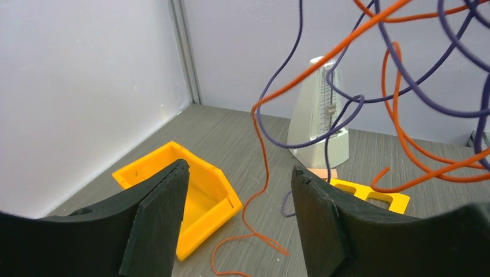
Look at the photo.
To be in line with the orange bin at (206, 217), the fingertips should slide 52 mm left.
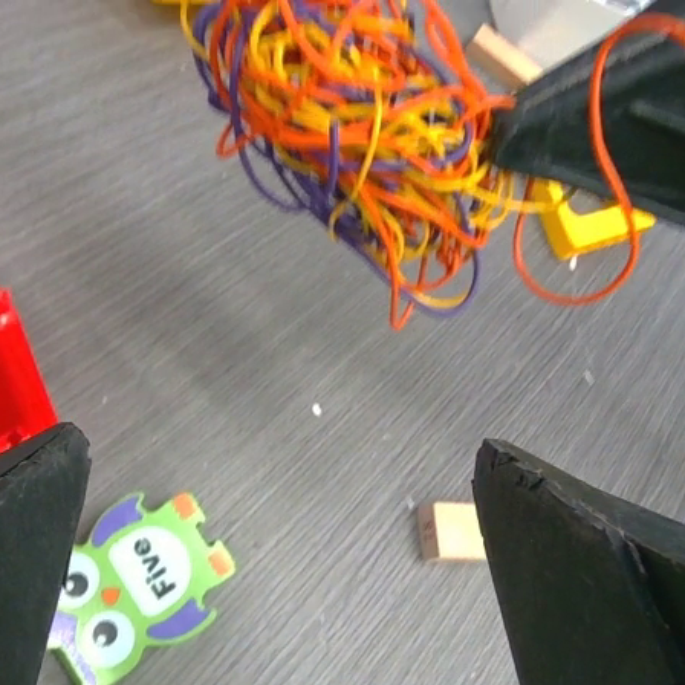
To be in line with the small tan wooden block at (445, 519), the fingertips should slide 73 mm right.
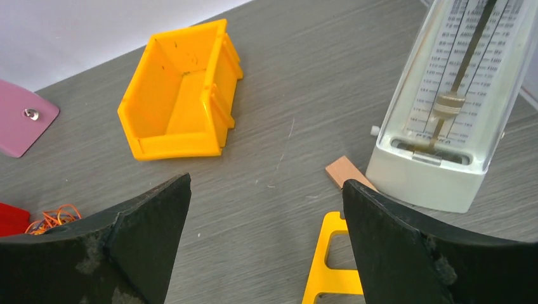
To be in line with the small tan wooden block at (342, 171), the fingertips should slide 77 mm right.
